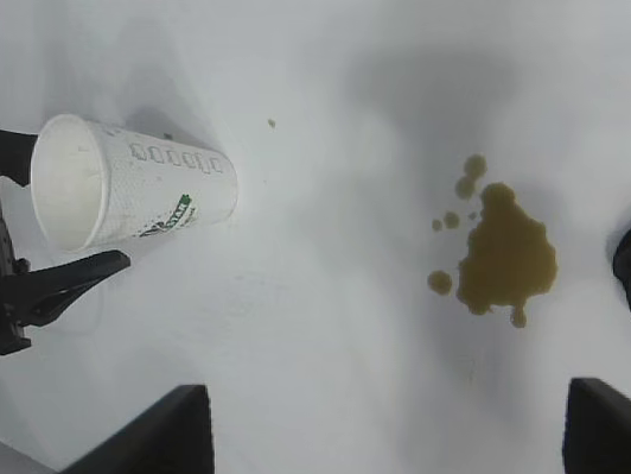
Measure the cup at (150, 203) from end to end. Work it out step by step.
True size ≈ 12.6 cm
Opposite edges: (31, 173), (219, 221)
Size in the image = √((219 − 31)² + (221 − 173)²) = 194 px
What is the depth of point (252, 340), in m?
0.46
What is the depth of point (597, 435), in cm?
10.5
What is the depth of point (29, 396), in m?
0.64
